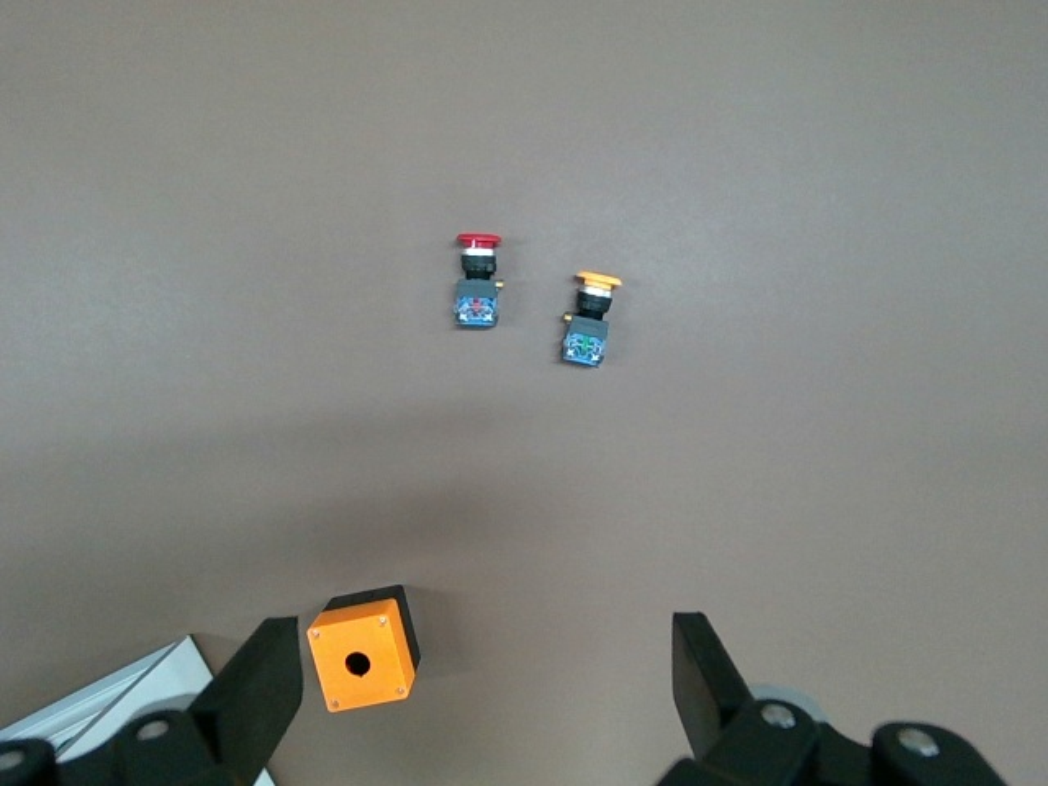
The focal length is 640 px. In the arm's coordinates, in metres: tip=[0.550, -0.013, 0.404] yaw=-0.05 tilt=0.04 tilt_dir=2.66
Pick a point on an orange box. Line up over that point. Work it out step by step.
Orange box: pixel (362, 637)
Going straight down, the gripper lands at: (530, 417)
Error right in the picture ≈ -0.142 m
Error up in the picture ≈ -0.177 m
Picture right, in the arm's axes = (cos(yaw), sin(yaw)) = (cos(-0.05), sin(-0.05)) = (0.999, -0.050)
Picture up, in the arm's axes = (-sin(yaw), cos(yaw)) = (0.050, 0.999)
Move = error right · picture right + error up · picture up = -0.142 · (0.999, -0.050) + (-0.177) · (0.050, 0.999) = (-0.151, -0.170) m
Target = tip + move = (0.550, -0.013) + (-0.151, -0.170) = (0.399, -0.183) m
Distance to move = √((-0.151)² + (-0.170)²) = 0.227 m
Lined up before moving (within 0.02 m)? 0.227 ≥ 0.02, so no
